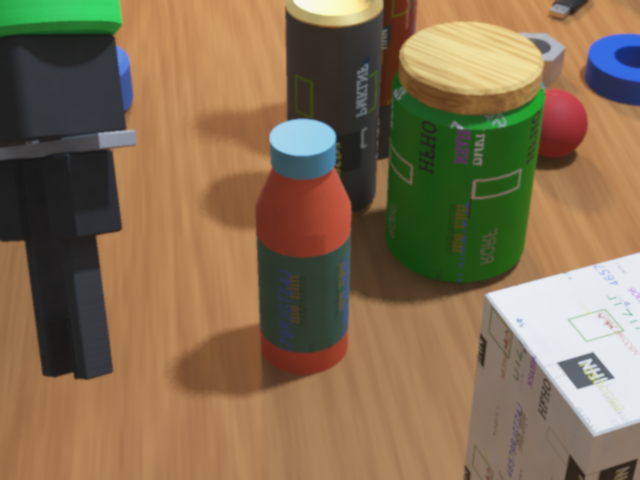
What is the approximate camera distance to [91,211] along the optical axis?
0.460m

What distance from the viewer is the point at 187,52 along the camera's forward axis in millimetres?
859

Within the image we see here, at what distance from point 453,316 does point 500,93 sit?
12.7 centimetres

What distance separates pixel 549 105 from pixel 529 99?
138 millimetres

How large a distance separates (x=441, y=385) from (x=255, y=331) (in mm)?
103

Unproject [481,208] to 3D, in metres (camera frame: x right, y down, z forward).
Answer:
(0.084, -0.016, 0.617)

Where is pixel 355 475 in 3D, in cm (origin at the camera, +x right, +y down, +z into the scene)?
(1.6, 10.9, 54.8)

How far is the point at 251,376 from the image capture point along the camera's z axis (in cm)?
59.8

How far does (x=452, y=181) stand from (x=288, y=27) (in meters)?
0.124

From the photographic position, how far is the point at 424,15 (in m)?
0.905

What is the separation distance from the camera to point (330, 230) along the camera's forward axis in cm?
54.7

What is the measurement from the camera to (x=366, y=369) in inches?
23.71

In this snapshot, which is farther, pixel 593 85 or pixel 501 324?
pixel 593 85

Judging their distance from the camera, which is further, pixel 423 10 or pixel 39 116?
pixel 423 10

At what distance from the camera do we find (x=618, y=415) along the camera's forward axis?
0.366 meters

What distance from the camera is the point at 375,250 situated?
26.72 inches

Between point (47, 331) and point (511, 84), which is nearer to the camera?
point (47, 331)
